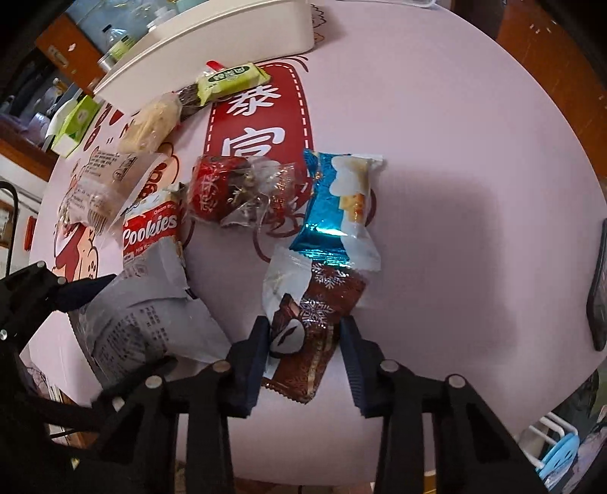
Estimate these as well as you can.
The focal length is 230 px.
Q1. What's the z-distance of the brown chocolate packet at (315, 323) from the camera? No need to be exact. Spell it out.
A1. eleven centimetres

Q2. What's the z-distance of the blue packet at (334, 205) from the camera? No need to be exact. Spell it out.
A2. twelve centimetres

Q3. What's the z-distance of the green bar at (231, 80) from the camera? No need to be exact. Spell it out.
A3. seventeen centimetres

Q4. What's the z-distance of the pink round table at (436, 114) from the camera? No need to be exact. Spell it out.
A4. fifteen centimetres

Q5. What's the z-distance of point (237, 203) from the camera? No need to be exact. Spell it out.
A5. thirteen centimetres

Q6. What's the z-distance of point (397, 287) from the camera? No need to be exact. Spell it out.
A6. thirteen centimetres

